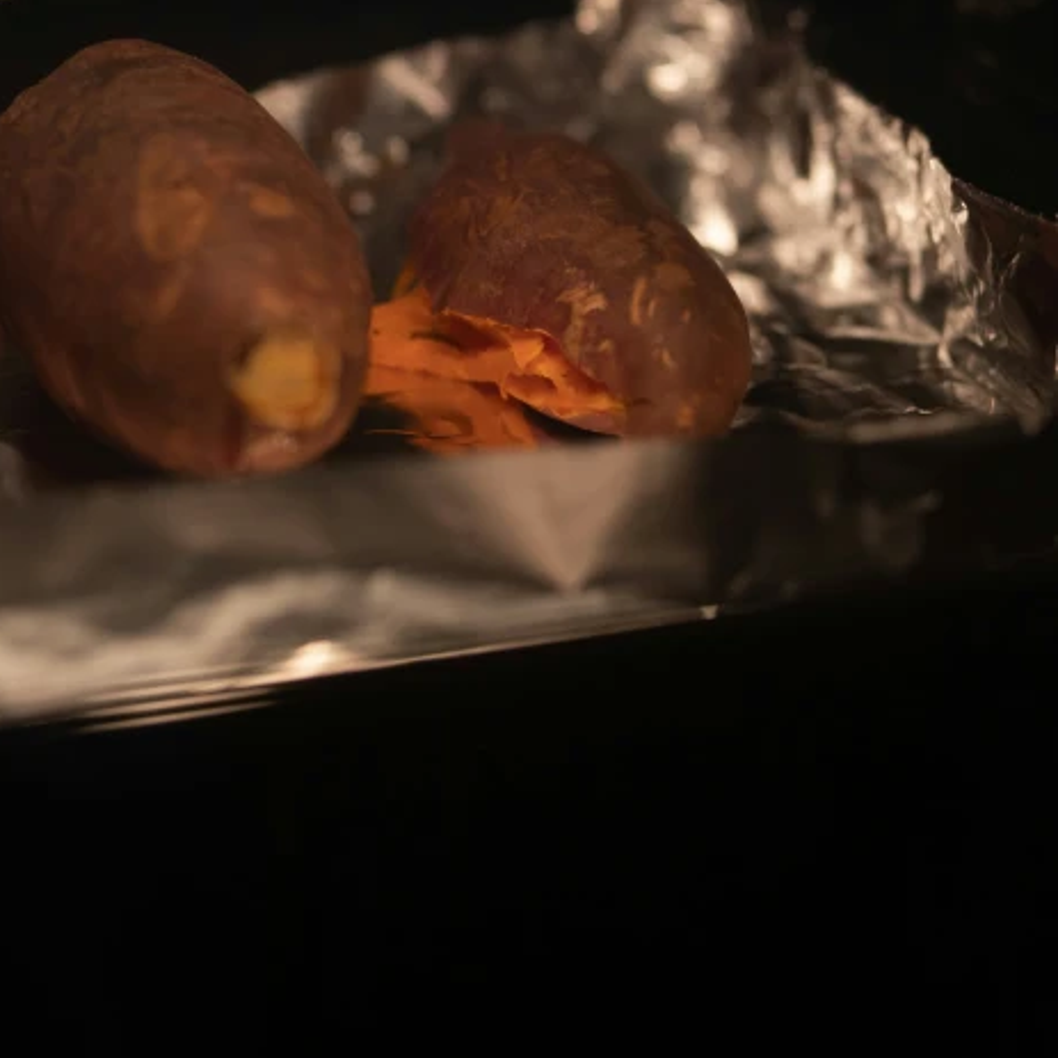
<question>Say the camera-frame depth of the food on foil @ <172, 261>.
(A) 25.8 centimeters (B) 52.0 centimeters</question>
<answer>B</answer>
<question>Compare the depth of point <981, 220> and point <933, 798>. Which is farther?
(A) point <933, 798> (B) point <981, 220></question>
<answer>B</answer>
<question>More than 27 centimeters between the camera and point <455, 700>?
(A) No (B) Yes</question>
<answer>B</answer>
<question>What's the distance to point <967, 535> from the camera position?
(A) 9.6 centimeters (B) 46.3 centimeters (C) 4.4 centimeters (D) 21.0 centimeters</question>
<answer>B</answer>
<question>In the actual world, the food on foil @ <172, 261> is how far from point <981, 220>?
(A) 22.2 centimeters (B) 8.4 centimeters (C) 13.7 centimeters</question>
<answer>A</answer>
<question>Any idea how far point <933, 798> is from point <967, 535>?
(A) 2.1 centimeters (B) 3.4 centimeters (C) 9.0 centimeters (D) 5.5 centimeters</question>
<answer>D</answer>
